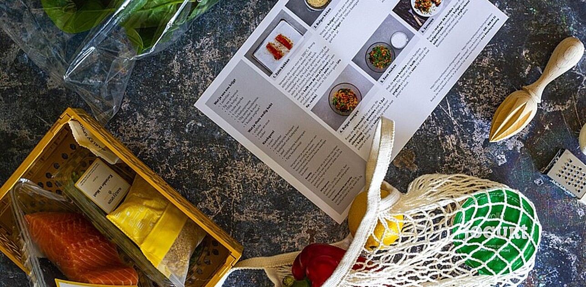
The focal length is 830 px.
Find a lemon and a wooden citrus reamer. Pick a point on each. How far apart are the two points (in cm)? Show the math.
Lemon: at (379, 227), depth ≈ 87.1 cm
Wooden citrus reamer: at (533, 92), depth ≈ 93.0 cm
Gap across the image ≈ 23.0 cm
Depth gap = 93.0 − 87.1 = 5.9 cm
Distance = √(gap across the image² + depth gap²) = √(23.0² + 5.9²) = 23.7 cm
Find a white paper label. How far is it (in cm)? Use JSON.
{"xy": [103, 186], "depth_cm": 89.4}
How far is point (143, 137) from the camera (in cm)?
96.4
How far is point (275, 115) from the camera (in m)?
0.960
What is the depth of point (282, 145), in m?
0.961
